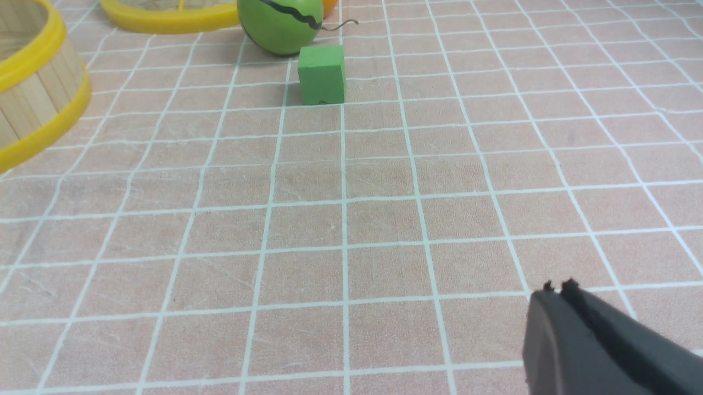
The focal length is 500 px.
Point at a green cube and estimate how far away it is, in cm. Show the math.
Pixel: (321, 61)
Edges: (320, 46), (323, 102)
Apparent size = sqrt((323 - 320)**2 + (102 - 46)**2) = 56 px
True size ~ 4.4 cm
Distance from the camera = focal length * true size / apparent size = 500 * 4.4 / 56 = 39.3 cm
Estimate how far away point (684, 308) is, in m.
0.25
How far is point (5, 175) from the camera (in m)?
0.35
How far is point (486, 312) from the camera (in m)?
0.25
